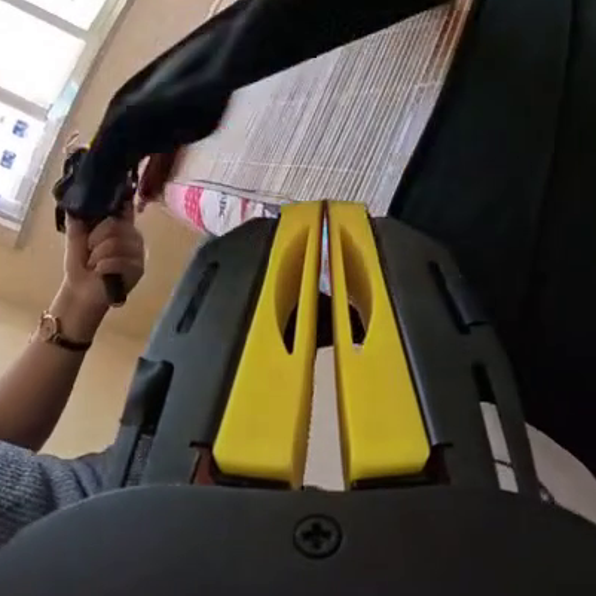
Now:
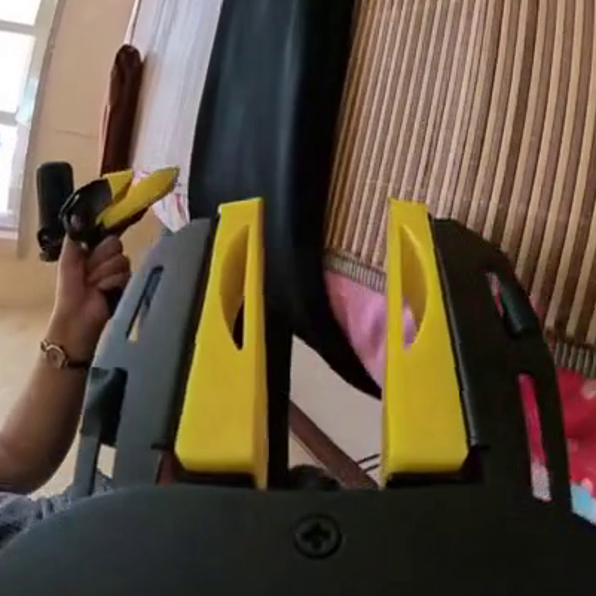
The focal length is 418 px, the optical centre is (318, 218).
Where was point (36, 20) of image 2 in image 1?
[91, 27]
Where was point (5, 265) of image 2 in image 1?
out of view
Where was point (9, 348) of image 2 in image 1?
out of view
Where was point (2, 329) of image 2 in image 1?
out of view
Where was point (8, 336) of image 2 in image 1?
out of view
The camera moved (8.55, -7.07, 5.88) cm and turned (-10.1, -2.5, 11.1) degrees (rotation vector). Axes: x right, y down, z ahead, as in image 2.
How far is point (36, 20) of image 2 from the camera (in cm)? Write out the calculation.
Match in image 1: (91, 27)
Lens distortion: too large to triangulate
Depth ≈ 143.1 cm
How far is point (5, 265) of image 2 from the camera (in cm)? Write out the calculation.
Match in image 1: out of view, so can't triangulate
Depth ≈ 149.7 cm
